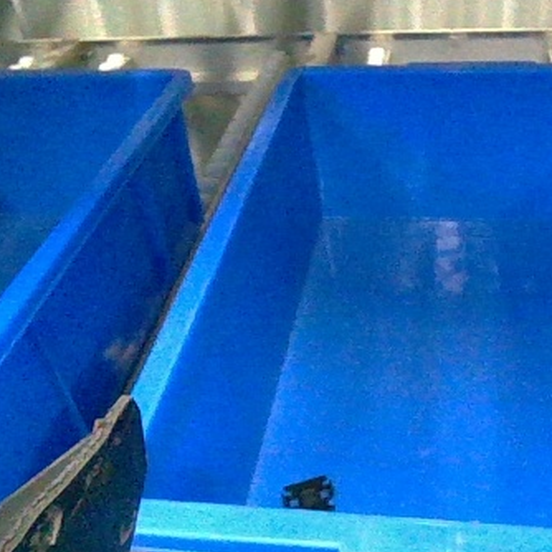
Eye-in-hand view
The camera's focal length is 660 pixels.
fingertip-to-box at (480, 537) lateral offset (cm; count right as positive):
4
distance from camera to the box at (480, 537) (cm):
26
